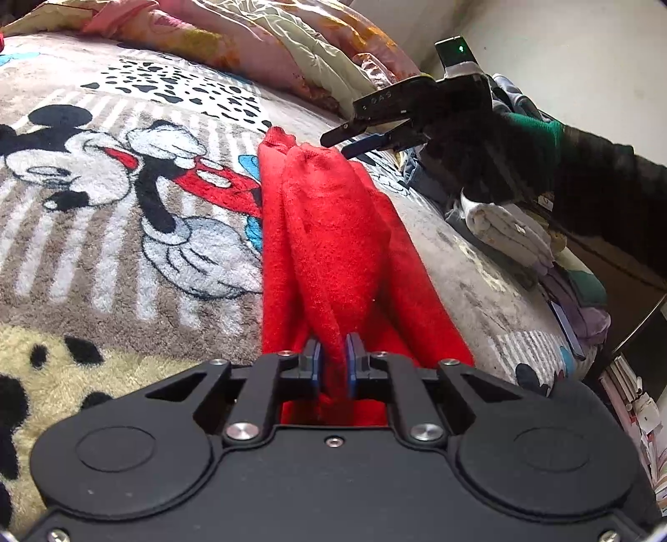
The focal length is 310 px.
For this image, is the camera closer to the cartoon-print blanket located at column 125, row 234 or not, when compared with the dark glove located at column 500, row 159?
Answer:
yes
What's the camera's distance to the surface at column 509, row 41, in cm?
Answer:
125.3
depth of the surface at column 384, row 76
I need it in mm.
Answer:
804
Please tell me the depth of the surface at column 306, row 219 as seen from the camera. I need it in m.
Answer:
0.214
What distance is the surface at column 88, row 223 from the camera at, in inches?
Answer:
5.3
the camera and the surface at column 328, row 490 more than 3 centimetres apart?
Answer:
yes
